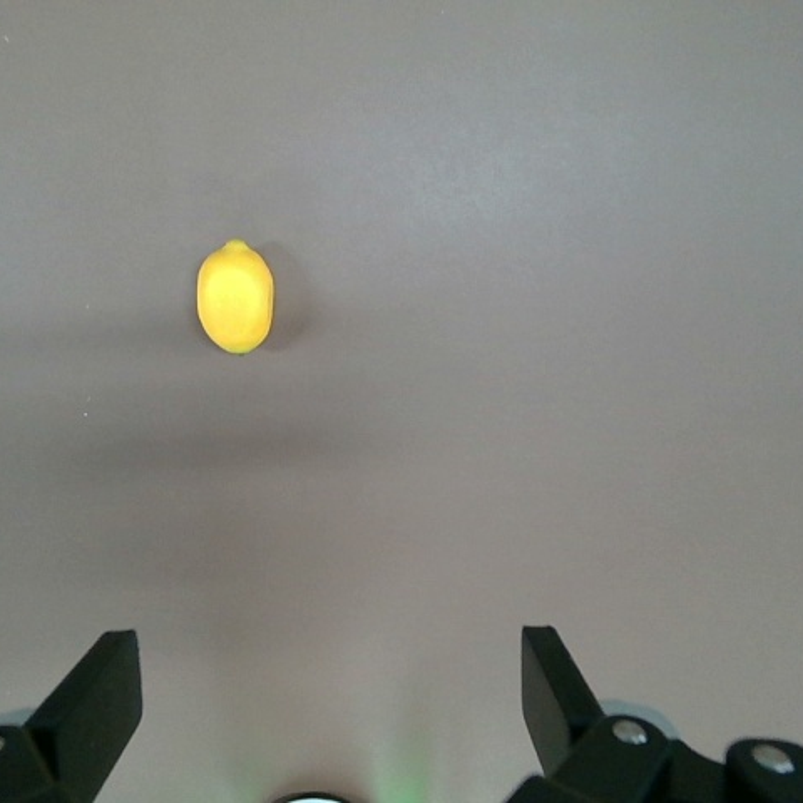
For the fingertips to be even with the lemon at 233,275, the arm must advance 355 millimeters.
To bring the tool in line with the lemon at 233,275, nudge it left.
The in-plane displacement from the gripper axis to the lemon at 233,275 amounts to 95 millimeters to the left and 120 millimeters up.
